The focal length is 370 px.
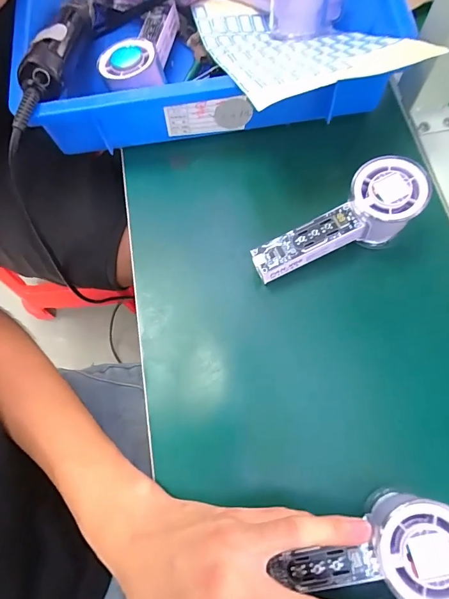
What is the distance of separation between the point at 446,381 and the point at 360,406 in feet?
0.27

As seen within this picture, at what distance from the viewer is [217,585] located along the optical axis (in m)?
0.21

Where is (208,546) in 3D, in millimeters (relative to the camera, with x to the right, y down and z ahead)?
(-10, 149, 223)

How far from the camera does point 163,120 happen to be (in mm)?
353

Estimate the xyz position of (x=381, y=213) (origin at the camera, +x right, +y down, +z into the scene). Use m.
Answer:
(0.124, -0.068, 0.291)

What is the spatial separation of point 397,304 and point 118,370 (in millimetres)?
354

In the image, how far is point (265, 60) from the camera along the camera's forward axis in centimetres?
34.4

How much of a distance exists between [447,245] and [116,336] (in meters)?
0.90

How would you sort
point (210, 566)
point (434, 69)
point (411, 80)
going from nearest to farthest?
point (210, 566), point (434, 69), point (411, 80)

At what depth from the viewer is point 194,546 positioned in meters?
0.22

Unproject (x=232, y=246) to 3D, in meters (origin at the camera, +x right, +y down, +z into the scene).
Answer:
(0.009, -0.059, 0.411)

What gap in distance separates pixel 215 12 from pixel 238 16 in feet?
0.10

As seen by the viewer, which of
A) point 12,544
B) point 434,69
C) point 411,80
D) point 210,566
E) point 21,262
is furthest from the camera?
point 21,262

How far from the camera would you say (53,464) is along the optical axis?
0.879ft

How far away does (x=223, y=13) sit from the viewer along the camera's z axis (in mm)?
422

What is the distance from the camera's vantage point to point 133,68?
1.118 feet

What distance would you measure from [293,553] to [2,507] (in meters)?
0.23

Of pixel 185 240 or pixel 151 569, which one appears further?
pixel 185 240

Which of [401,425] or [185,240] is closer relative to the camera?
[401,425]

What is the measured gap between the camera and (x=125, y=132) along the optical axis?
14.43 inches

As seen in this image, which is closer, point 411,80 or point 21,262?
point 411,80

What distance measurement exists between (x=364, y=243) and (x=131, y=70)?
10.55 inches

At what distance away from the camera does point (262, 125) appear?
0.39 m
